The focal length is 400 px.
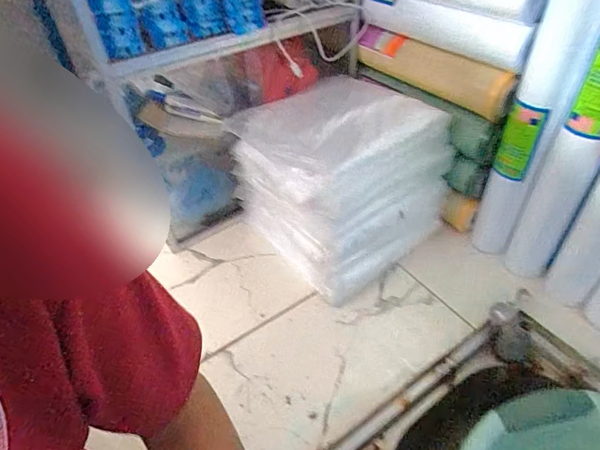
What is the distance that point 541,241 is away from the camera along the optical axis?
579 mm

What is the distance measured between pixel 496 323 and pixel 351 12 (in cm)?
52.7

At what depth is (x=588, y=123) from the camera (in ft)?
1.42

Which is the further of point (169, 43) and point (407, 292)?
point (407, 292)

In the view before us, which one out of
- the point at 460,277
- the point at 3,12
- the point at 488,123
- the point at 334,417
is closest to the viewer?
the point at 334,417

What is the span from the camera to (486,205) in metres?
0.61

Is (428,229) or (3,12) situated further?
(3,12)

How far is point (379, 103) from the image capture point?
23.36 inches

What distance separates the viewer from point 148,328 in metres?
0.28

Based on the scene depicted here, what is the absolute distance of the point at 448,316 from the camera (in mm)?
575

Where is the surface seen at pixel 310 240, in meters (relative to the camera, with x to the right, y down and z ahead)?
(0.015, 0.022, 0.567)

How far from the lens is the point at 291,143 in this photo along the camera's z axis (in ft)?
1.84

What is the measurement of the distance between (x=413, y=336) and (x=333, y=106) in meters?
0.36

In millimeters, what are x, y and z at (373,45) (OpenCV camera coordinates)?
(125, -303, 671)

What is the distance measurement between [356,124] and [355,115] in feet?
0.08

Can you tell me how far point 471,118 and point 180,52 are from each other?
40.6cm

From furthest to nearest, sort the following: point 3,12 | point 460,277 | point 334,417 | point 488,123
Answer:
point 3,12, point 460,277, point 488,123, point 334,417

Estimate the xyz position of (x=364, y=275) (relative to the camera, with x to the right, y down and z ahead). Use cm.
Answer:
(9.7, 7.7, 59.8)

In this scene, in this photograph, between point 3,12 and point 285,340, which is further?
point 3,12

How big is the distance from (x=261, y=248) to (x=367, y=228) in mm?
204

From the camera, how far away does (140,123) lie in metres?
0.61

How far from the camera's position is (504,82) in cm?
51.0

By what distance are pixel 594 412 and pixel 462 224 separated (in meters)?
0.32
